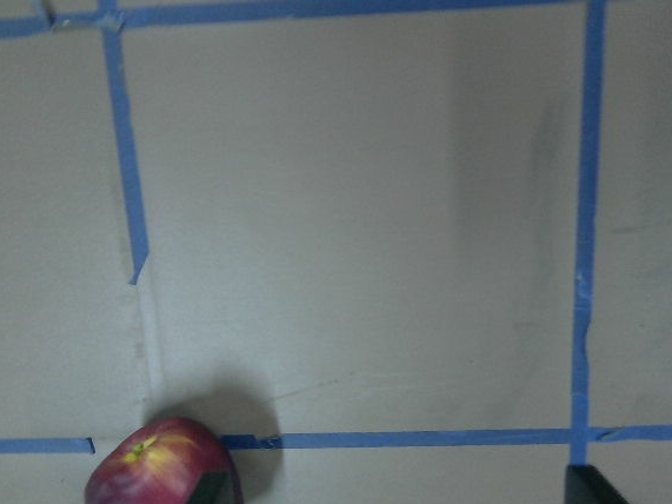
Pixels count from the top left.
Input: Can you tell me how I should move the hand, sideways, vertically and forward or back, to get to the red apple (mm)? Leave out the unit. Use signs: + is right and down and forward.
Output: -121, 59, 109
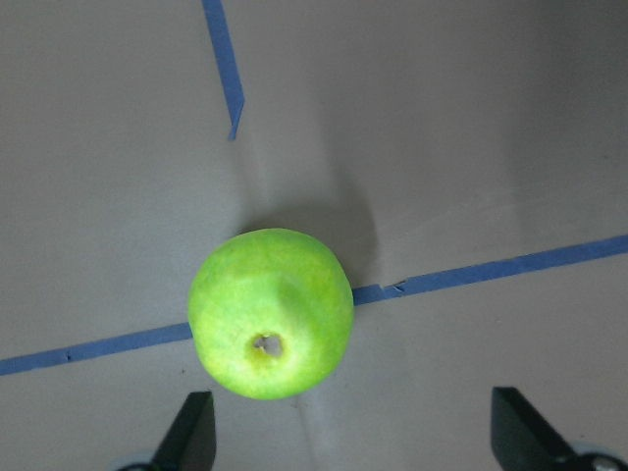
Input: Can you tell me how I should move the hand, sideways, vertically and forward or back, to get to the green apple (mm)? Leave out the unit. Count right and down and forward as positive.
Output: -31, -27, 36
